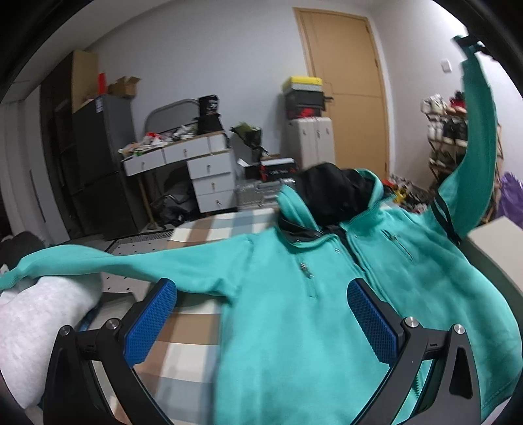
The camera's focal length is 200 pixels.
Q1. I'm curious how wide the hood @ (329,195) is. A rough figure will do. Don't use digits.
A1. fourteen centimetres

Q2. So how far is the hood @ (329,195) from the sleeve @ (216,267)? A rough figure will do. Don't use digits.
A2. twenty-seven centimetres

Q3. In this image, which is closer: the sleeve @ (216,267) or the teal hoodie @ (298,359)?
A3. the teal hoodie

